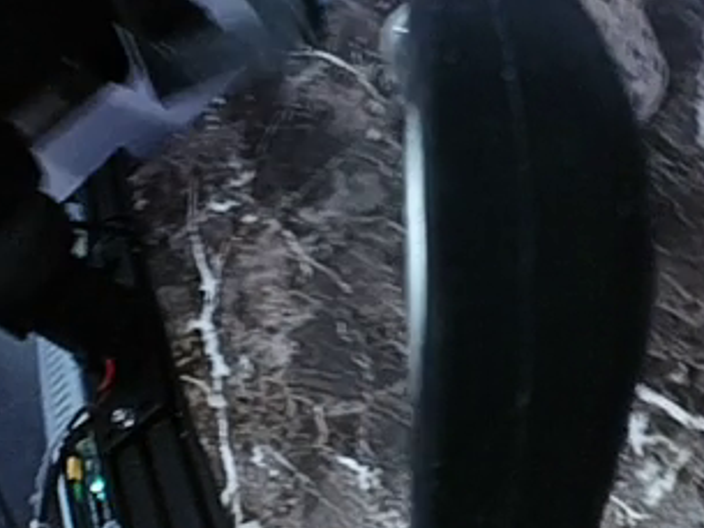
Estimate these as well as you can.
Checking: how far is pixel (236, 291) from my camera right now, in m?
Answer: 0.51 m
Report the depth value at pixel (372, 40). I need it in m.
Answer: 0.57 m
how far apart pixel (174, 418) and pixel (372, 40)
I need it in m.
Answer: 0.31 m
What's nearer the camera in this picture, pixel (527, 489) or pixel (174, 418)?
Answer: pixel (527, 489)
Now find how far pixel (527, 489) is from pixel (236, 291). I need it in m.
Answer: 0.47 m
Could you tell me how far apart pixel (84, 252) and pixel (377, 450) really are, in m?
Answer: 0.35 m
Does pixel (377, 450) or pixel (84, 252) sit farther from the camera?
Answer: pixel (84, 252)
